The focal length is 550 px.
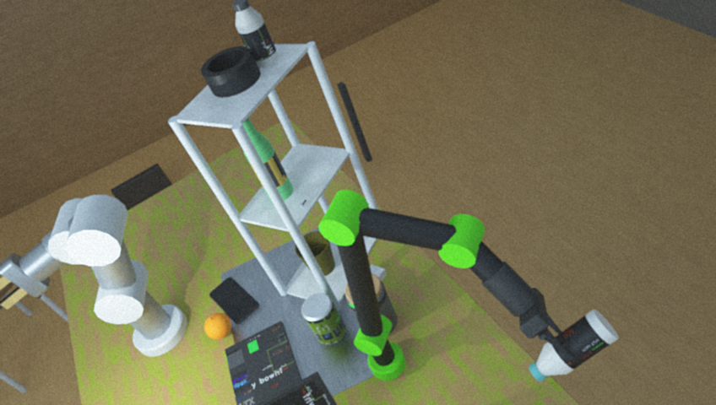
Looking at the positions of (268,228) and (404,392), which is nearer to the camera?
(404,392)

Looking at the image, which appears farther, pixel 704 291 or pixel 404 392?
pixel 704 291

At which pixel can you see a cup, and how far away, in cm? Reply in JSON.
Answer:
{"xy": [317, 248], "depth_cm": 146.0}

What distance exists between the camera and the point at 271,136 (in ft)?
6.542

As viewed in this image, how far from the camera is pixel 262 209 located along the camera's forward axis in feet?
4.097

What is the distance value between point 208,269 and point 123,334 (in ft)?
0.925

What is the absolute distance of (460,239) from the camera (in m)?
0.859

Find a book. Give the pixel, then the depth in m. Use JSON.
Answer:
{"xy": [262, 365], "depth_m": 1.294}

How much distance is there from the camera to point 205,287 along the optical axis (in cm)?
154.8

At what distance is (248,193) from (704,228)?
6.029 ft

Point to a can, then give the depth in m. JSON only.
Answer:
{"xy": [323, 318], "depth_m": 1.221}

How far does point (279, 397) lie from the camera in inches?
38.94

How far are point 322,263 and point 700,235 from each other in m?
1.705

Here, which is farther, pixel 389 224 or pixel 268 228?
pixel 268 228

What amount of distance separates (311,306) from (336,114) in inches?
17.14

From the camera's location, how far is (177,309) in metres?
1.470

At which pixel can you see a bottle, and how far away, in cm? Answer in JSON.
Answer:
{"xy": [255, 34], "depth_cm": 106.1}

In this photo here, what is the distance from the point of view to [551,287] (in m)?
2.273

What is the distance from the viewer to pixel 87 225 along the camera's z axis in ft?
3.750

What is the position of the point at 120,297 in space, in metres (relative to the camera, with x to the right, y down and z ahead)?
(-0.548, 0.219, 1.274)

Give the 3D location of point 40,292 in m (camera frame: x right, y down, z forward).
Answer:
(-0.755, 0.214, 1.315)
